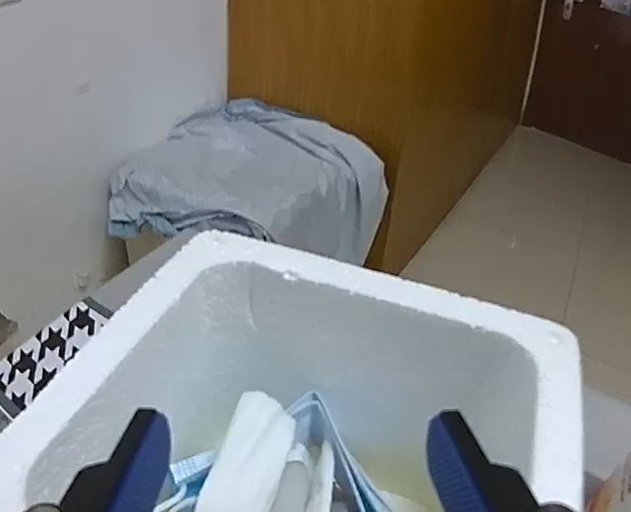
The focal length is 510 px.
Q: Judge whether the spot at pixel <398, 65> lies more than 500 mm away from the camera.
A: yes
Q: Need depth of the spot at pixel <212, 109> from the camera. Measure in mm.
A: 1472 mm
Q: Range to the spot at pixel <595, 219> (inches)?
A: 91.1 in
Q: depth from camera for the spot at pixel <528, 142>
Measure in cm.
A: 313.9 cm
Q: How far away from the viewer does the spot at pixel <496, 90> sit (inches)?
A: 89.8 in
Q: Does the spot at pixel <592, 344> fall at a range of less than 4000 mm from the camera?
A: yes
